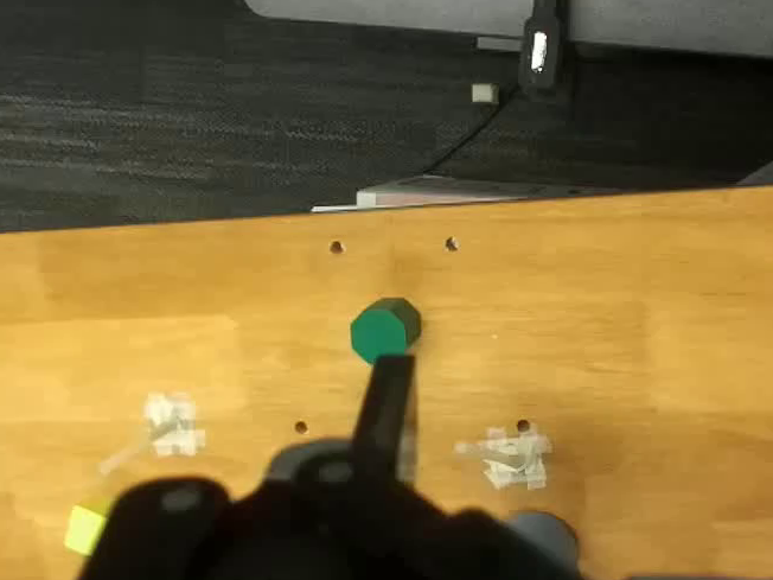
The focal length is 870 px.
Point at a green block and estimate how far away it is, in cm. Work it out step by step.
Position in the image: (388, 325)
Endpoints: (351, 339), (420, 317)
Size in the image = sqrt((420 - 351)^2 + (339 - 317)^2) = 72 px
True size: about 4.7 cm
Distance = focal length * true size / size in the image = 870 * 4.7 / 72 = 56.8 cm
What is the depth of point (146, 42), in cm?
137.9
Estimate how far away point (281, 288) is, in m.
0.603
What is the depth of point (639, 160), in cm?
129.1
